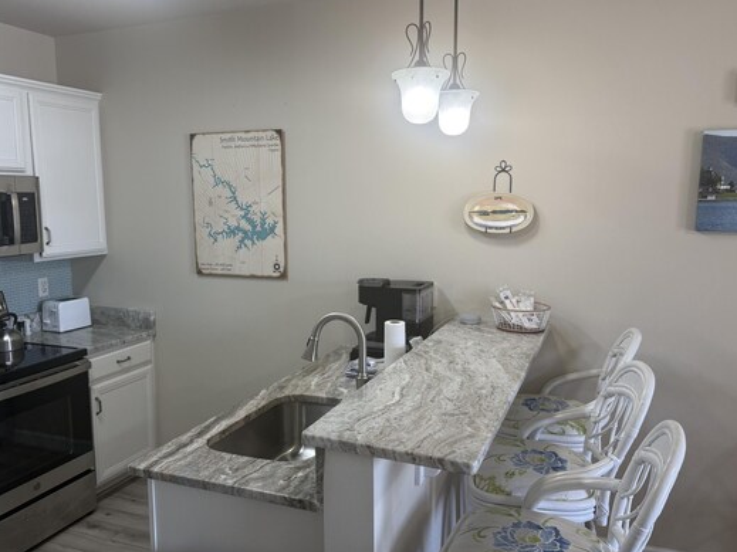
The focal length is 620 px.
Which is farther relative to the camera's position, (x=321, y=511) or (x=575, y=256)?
(x=575, y=256)

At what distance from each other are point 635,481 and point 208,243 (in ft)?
7.96

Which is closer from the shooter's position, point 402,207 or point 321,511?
point 321,511

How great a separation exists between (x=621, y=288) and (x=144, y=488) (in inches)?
106

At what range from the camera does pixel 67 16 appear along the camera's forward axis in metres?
3.10

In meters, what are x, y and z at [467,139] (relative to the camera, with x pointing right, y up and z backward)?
(0.44, 0.61, -2.83)

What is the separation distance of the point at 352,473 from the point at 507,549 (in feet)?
1.71

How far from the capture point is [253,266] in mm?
3252

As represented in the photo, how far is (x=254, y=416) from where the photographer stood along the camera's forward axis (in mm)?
2078

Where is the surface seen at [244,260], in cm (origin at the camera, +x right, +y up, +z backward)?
(-66, 8, -326)

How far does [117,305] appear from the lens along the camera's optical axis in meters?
3.60

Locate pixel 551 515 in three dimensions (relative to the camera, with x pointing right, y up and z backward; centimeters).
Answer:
(52, -68, -178)

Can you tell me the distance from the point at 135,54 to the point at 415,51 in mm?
1595

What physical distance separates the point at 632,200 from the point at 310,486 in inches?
73.3

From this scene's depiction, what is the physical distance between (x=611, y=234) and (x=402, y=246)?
91cm

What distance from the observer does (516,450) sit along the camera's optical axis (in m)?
2.20

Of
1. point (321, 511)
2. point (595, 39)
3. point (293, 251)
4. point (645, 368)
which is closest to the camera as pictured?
point (321, 511)

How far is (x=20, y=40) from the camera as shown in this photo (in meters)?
3.34

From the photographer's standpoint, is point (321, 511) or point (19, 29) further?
point (19, 29)

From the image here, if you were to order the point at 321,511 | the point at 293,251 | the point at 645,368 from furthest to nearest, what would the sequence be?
the point at 293,251 → the point at 645,368 → the point at 321,511

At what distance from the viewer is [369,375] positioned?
2.35 meters

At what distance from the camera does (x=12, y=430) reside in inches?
104

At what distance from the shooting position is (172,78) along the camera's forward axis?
330 cm
